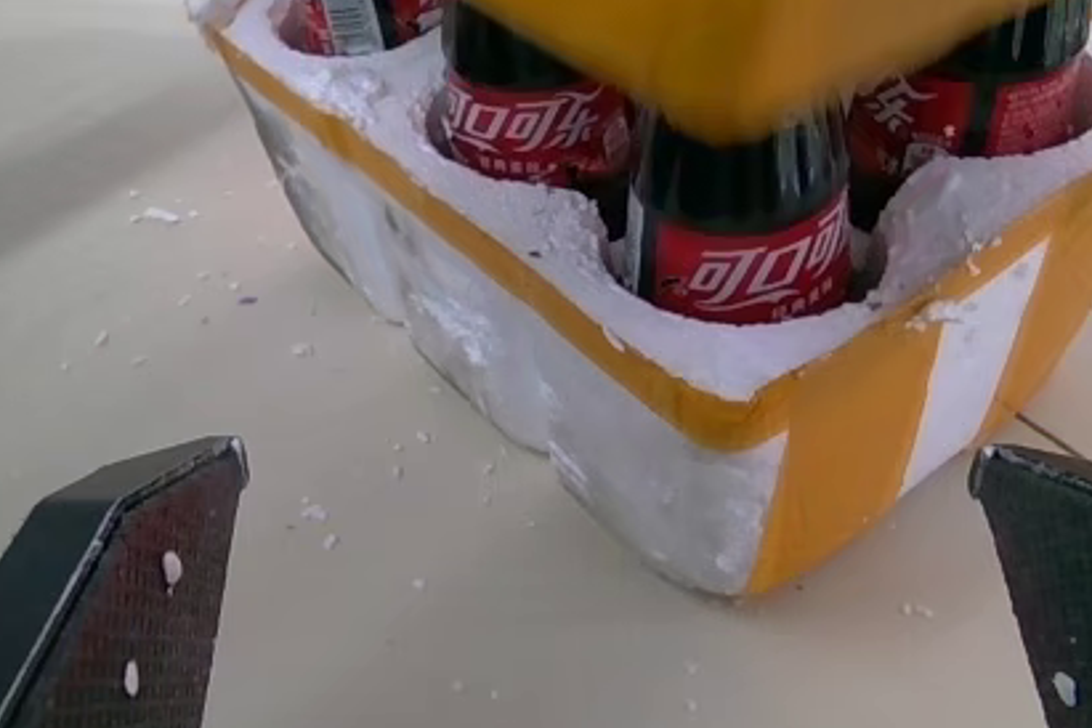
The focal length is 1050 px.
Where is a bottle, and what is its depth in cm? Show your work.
Pixel: (997, 96)
Edges: (948, 55), (1000, 154)
Size in pixels = sqrt((1000 - 948)**2 + (154 - 55)**2) = 112 px
Physical size ~ 2.7 cm
Distance from the camera = focal length * physical size / size in pixels = 1050 * 2.7 / 112 = 25.3 cm
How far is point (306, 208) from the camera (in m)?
0.37
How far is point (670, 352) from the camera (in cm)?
22.1
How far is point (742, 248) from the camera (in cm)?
22.0
